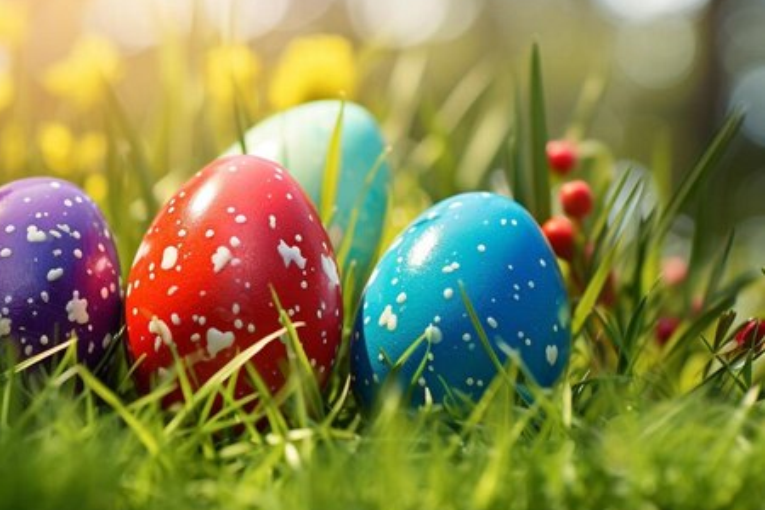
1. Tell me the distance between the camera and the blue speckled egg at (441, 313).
32.2 cm
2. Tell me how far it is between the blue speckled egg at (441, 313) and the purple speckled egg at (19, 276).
8.7 cm
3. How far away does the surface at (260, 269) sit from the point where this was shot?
31.8 cm
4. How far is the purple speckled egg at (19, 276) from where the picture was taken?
32.4 cm
